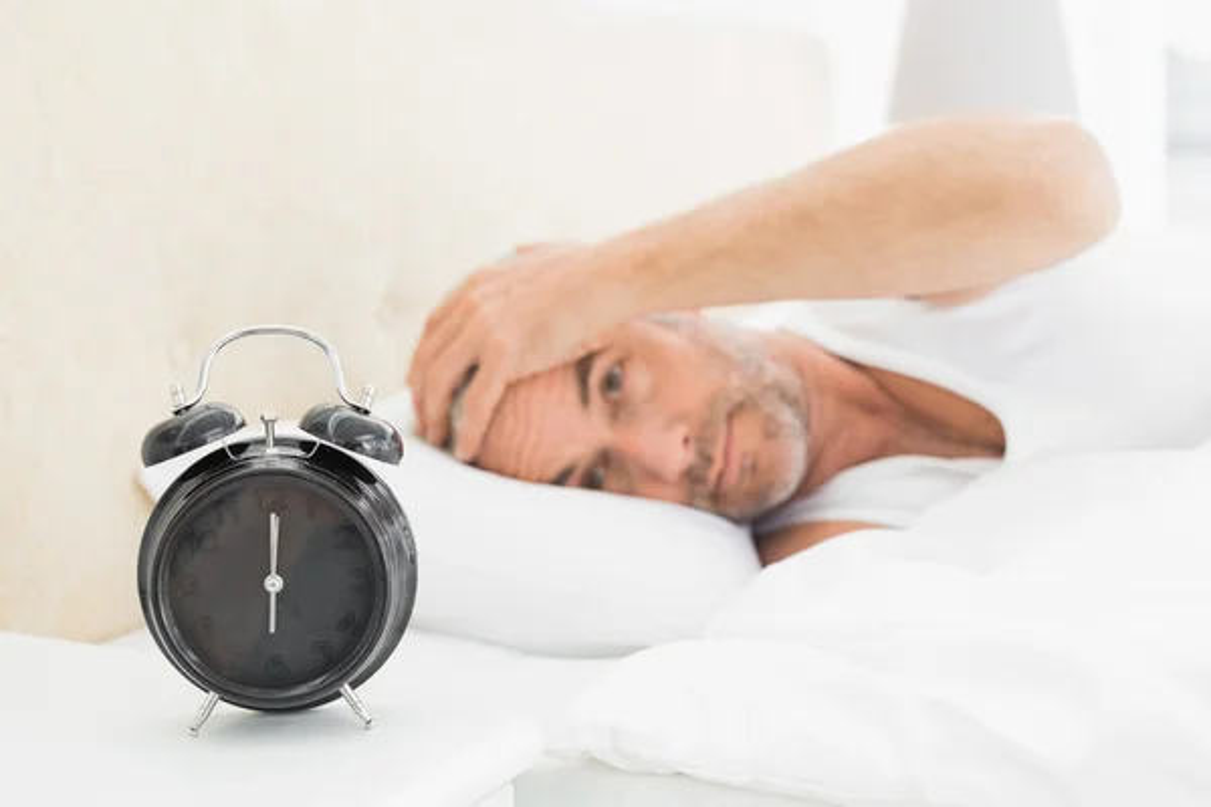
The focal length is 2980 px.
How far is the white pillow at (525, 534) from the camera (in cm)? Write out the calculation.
Edge pixels: (363, 459), (728, 605)
Real size ≈ 17.1 cm
Size in the image = √((728 - 363)² + (605 - 459)²) = 393 px
Distance = focal length · real size / size in the image = 2980 · 17.1 / 393 = 129.7 cm
